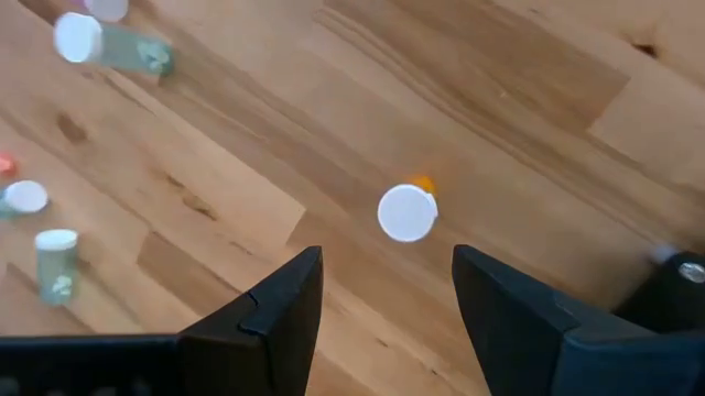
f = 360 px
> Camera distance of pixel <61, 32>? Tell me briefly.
Approximately 19.8 cm.
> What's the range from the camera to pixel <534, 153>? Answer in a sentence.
I'd say 20.4 cm.
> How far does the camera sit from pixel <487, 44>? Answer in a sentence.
It's 20.0 cm away.
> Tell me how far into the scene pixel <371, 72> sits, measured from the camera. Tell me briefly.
21.9 cm from the camera.
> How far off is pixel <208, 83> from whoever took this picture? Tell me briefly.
24.8 cm or so.
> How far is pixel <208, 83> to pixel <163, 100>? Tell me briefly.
Somewhere around 4.1 cm.
